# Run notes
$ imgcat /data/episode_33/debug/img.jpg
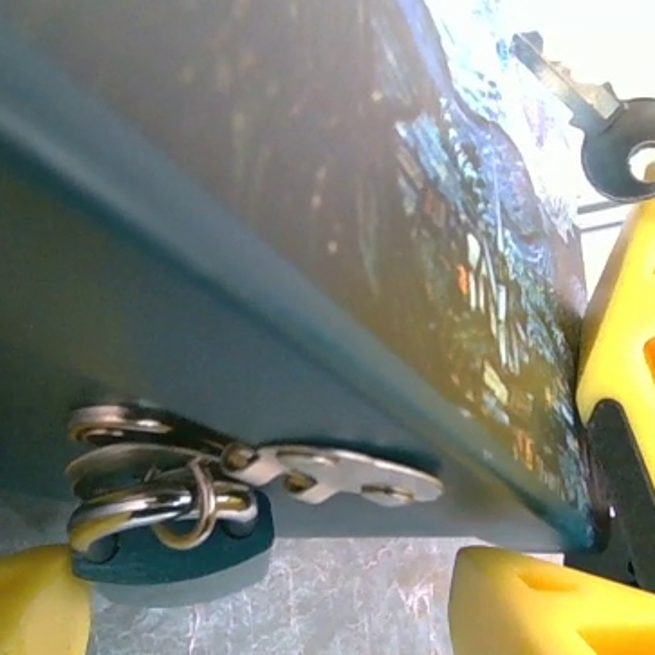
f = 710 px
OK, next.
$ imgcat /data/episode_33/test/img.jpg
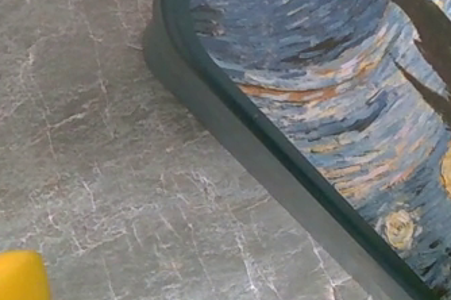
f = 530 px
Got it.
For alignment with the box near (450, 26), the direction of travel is right.
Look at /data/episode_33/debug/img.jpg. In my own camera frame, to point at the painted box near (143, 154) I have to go up.
